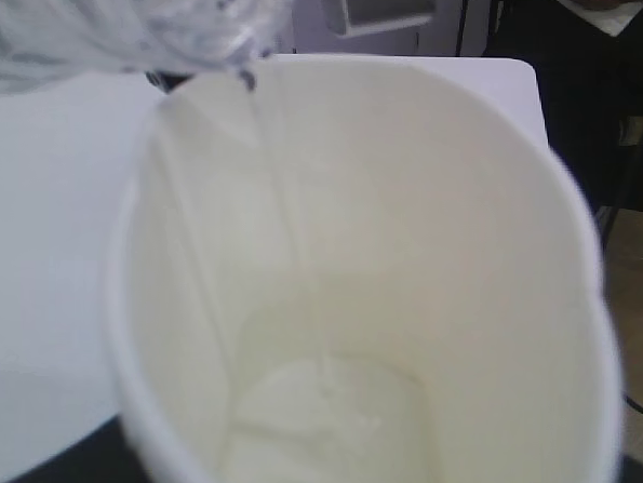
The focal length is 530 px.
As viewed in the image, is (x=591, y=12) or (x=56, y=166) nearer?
(x=56, y=166)

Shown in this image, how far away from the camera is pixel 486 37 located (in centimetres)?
134.7

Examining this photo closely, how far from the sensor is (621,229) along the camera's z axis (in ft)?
4.525

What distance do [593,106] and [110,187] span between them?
100.4 cm

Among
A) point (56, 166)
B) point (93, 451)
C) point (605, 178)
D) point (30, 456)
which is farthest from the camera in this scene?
point (605, 178)

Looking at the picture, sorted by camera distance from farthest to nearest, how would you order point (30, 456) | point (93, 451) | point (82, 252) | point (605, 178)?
1. point (605, 178)
2. point (82, 252)
3. point (30, 456)
4. point (93, 451)

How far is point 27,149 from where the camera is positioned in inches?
20.73

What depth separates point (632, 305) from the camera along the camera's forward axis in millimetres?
1210

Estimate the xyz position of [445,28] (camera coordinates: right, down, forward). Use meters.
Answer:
(0.337, -0.578, 1.432)

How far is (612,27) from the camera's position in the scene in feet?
3.214

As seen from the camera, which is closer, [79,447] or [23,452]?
[79,447]

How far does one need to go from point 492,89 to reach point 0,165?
493 mm

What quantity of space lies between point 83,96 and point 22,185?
170mm

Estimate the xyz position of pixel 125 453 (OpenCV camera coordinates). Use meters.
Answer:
(-0.026, 0.028, 0.073)

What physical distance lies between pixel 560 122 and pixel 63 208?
1.021 metres

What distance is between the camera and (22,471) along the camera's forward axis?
0.279 m

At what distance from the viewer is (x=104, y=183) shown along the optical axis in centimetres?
47.4

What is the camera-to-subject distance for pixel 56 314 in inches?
14.13

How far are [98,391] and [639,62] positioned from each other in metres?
1.091

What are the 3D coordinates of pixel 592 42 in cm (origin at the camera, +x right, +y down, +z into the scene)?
(52.1, -38.2, 101.6)

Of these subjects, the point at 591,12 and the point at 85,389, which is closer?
the point at 85,389

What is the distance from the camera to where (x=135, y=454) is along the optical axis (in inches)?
2.87

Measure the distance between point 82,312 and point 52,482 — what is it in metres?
0.320
